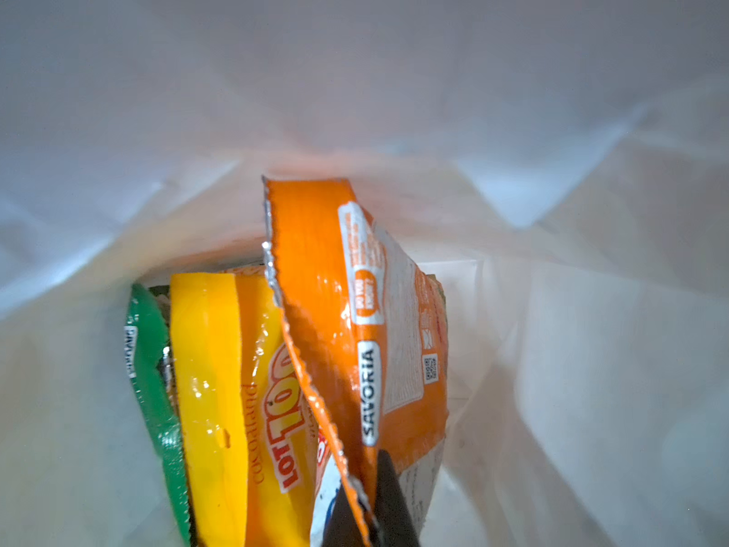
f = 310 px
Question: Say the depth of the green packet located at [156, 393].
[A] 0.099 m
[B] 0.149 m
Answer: B

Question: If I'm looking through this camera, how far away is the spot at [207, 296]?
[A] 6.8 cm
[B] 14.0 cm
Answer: B

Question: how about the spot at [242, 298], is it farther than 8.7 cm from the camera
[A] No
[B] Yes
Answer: B

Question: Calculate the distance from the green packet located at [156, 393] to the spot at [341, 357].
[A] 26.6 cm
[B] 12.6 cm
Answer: B

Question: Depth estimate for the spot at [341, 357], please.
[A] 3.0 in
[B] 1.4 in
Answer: A

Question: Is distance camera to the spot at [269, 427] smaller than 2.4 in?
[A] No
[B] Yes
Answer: A

